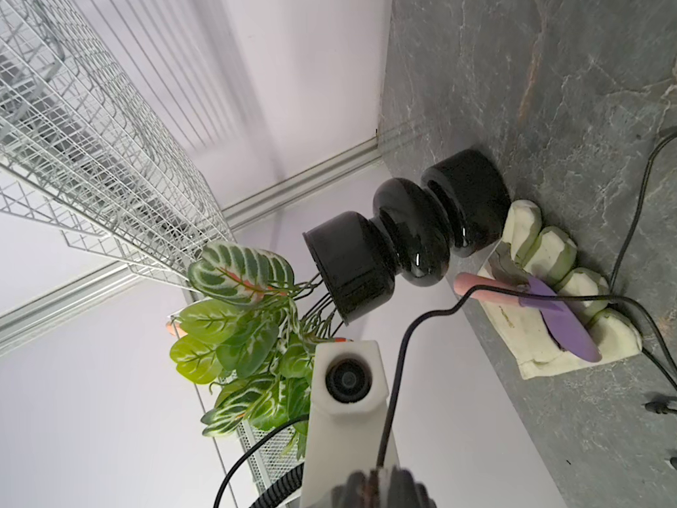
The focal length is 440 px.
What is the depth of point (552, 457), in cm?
59.6
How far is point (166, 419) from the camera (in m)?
0.71
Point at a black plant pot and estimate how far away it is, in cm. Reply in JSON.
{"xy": [442, 216], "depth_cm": 40.2}
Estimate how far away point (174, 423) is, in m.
0.71
